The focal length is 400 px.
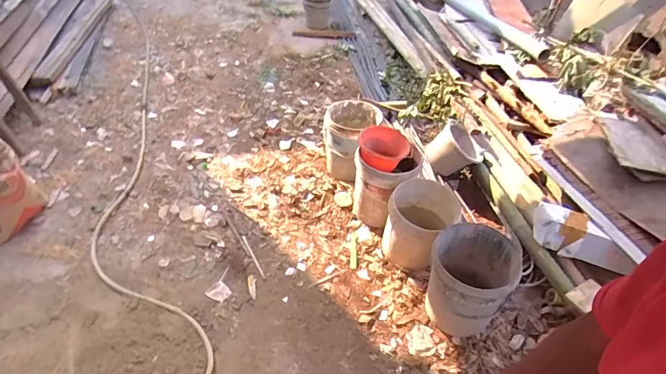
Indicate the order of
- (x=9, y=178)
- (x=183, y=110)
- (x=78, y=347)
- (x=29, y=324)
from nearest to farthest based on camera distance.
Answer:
(x=78, y=347), (x=29, y=324), (x=9, y=178), (x=183, y=110)

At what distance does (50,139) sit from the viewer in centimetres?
227.9

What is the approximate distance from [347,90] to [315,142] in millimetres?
624

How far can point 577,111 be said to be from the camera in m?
2.441

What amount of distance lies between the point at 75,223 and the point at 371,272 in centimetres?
141.0

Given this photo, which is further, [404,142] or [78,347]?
[404,142]

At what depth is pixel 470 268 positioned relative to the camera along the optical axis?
156.2cm

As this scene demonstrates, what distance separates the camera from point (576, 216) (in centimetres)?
176.8

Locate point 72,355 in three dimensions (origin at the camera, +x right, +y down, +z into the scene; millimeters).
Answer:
(-827, 535, 1274)

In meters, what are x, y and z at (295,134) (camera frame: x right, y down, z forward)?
(-0.228, -0.321, 2.474)

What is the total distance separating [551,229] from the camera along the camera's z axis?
69.13 inches

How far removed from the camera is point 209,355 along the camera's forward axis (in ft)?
4.821

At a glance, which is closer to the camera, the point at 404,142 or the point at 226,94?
the point at 404,142

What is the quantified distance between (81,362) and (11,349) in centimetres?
28.4

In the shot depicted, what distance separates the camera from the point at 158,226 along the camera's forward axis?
1919 mm

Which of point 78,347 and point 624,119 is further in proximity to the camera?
point 624,119

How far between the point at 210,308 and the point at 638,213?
1.875m

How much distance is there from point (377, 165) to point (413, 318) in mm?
663

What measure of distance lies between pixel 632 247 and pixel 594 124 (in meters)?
0.895

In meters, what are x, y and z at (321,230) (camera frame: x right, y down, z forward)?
(-0.055, 0.213, 1.964)

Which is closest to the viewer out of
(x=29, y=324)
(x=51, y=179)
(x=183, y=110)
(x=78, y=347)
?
(x=78, y=347)

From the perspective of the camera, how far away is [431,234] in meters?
1.599

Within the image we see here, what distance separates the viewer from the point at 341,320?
163.0cm
